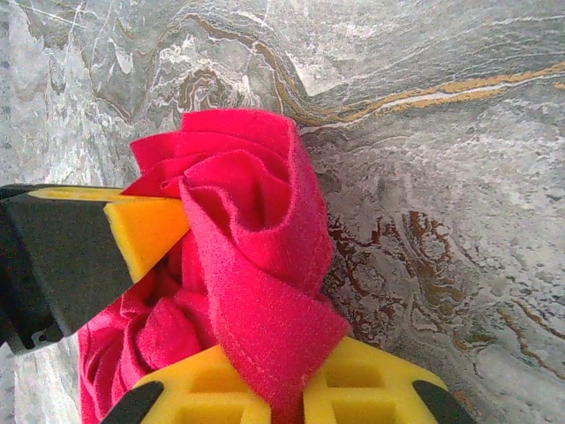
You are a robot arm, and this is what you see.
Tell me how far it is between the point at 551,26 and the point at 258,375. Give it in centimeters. around 10.0 centimeters
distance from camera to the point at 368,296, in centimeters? around 11.3 centimeters
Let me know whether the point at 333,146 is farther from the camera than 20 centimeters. no
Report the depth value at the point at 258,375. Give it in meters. around 0.063 meters
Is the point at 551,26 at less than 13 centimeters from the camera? yes
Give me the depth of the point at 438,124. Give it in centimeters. around 9.6 centimeters
